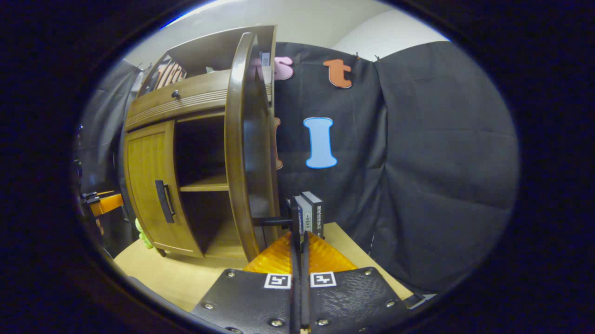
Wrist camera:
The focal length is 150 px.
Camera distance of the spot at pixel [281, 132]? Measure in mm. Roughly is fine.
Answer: 730 millimetres
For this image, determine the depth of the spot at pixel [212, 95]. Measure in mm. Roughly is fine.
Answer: 297 millimetres
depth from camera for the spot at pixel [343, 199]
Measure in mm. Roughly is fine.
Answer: 844 millimetres
